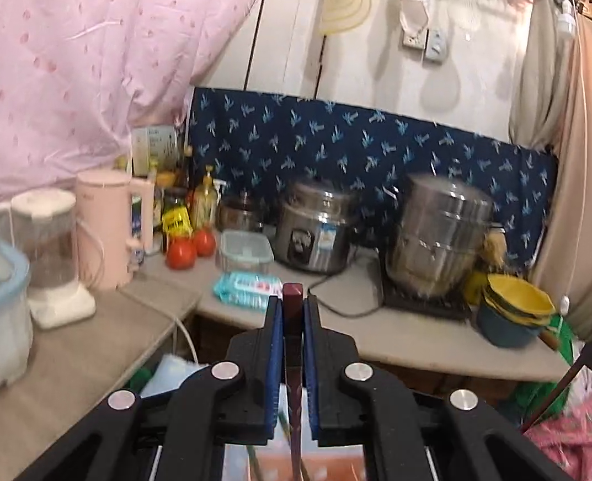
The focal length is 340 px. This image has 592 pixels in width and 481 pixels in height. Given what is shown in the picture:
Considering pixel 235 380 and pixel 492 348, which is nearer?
pixel 235 380

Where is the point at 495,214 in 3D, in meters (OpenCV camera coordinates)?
(0.749, -0.087, 1.114)

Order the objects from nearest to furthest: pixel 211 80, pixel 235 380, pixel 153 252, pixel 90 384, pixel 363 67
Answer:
pixel 235 380, pixel 90 384, pixel 153 252, pixel 363 67, pixel 211 80

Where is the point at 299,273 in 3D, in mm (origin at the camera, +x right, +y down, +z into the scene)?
(12, 100, 1019)

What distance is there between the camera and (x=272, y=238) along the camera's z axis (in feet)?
3.851

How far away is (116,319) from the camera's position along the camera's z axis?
59.8cm

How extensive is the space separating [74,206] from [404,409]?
676 millimetres

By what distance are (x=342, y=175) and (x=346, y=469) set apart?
1.017 metres

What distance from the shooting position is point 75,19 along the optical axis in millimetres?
515

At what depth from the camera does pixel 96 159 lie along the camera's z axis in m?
0.811

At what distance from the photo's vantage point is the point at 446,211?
0.822 meters

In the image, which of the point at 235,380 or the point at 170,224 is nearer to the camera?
the point at 235,380

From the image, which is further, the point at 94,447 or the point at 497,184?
the point at 497,184

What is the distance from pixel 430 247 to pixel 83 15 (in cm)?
105.0

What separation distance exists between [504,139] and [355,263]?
2.651ft

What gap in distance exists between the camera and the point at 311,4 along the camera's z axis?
1.111m

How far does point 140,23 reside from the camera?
0.791m

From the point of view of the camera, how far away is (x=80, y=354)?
0.477m

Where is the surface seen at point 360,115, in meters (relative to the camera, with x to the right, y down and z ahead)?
(0.226, -0.435, 1.118)

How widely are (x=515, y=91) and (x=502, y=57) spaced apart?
151 mm

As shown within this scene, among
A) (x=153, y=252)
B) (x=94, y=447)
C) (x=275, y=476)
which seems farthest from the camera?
(x=153, y=252)

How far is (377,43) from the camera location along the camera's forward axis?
1.127 m

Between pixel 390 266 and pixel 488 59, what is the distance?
3.080ft
